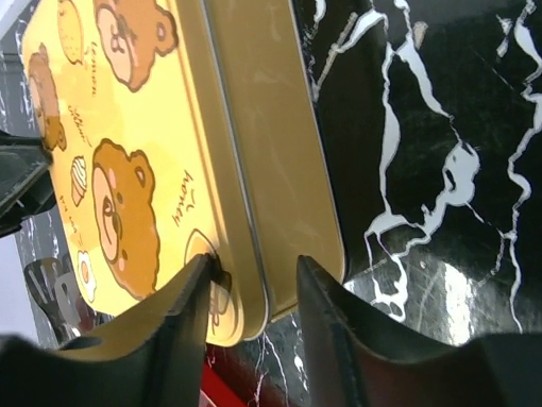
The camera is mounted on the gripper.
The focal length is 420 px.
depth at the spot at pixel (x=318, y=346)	96 millimetres.
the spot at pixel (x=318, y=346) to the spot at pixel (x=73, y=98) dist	182 millimetres.
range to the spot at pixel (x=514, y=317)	136 millimetres.
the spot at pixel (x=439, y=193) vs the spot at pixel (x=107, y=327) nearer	The spot at pixel (x=107, y=327).
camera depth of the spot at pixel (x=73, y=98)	210 millimetres.
